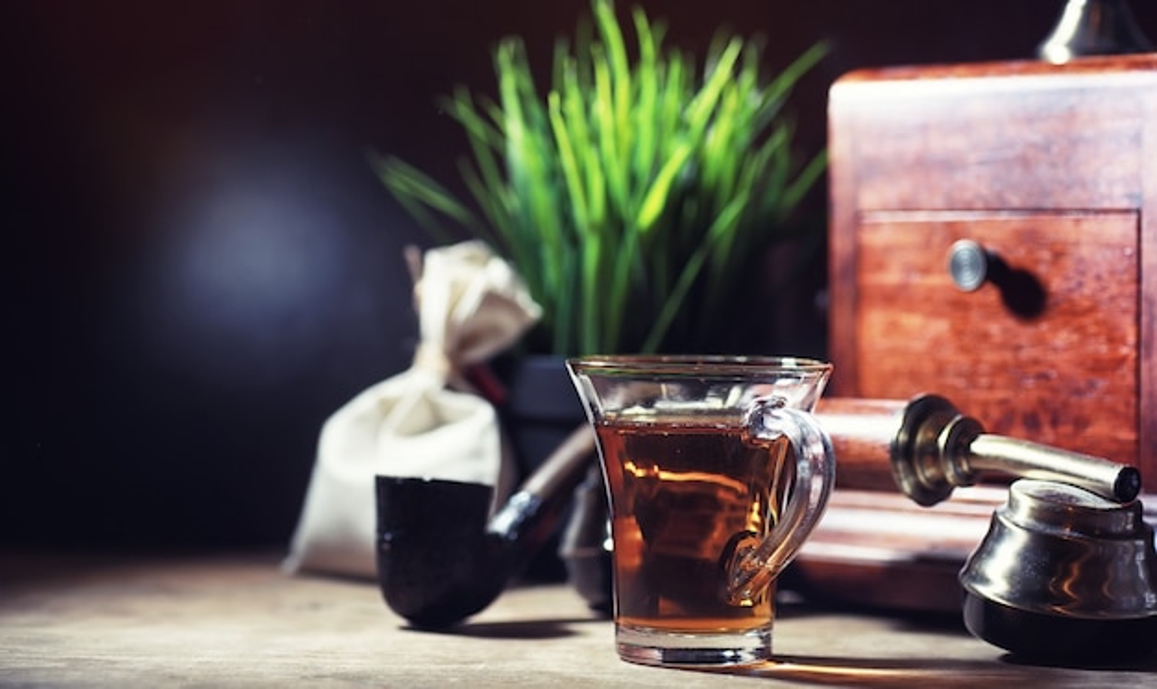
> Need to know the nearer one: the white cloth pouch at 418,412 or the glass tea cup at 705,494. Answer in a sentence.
Weighing the white cloth pouch at 418,412 against the glass tea cup at 705,494 for camera distance, the nearer is the glass tea cup.
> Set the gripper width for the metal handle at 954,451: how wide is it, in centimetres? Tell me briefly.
In reality, the metal handle at 954,451 is 3.0 cm wide.
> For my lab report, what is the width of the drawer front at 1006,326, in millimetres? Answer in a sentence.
Side to side, the width of the drawer front at 1006,326 is about 99 mm.
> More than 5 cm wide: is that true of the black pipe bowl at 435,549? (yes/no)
No
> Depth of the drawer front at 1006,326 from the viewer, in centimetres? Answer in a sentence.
The camera is separated from the drawer front at 1006,326 by 93.5 cm.
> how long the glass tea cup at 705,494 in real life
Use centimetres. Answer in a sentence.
Measured end to end, the glass tea cup at 705,494 is approximately 9.3 cm.
